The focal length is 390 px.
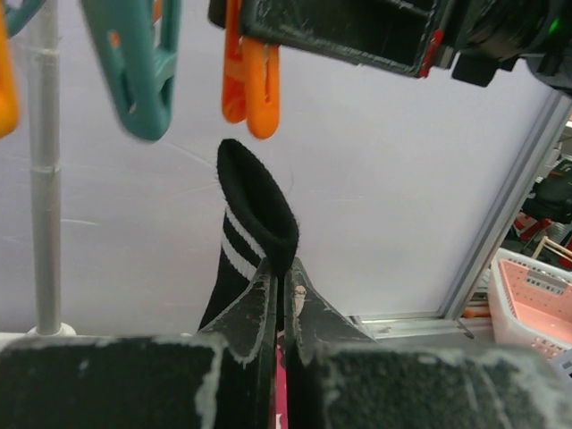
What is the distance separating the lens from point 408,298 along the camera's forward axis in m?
0.720

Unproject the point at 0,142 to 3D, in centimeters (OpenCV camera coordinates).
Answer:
(-28.3, -7.1, 38.0)

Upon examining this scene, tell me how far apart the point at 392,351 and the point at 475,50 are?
24.3 centimetres

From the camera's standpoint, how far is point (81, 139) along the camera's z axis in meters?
0.404

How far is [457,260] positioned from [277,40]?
2.236ft

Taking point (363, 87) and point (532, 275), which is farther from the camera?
point (532, 275)

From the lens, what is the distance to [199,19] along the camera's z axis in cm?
38.9

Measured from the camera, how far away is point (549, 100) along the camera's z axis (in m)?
0.599

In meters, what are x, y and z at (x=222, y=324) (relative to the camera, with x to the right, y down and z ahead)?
(-0.014, 0.024, 0.083)

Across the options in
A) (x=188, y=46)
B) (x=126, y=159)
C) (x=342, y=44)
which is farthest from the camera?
(x=126, y=159)

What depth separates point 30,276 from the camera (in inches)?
17.75

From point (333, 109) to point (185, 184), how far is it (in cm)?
20.6

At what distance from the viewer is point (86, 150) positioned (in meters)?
0.410

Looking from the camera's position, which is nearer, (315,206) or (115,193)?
(115,193)

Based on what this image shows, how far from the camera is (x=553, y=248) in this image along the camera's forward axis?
91.24 inches

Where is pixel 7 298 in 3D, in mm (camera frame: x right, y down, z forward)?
(-330, 100, 454)

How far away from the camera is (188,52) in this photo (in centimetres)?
39.9

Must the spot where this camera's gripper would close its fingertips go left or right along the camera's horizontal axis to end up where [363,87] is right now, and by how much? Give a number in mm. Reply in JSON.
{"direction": "right", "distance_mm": 99}

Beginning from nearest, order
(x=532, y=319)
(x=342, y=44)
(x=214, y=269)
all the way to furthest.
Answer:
(x=342, y=44) → (x=214, y=269) → (x=532, y=319)

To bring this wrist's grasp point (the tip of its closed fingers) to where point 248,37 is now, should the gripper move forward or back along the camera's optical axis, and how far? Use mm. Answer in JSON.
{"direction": "back", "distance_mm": 22}

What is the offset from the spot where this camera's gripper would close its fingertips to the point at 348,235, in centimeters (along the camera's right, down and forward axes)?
(9.7, 1.3, 44.5)

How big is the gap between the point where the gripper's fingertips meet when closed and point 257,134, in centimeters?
5.0

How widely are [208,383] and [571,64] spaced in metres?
0.266

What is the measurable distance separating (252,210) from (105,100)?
327 mm

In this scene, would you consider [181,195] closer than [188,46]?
No

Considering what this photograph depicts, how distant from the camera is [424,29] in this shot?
157 millimetres

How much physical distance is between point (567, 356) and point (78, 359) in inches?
17.48
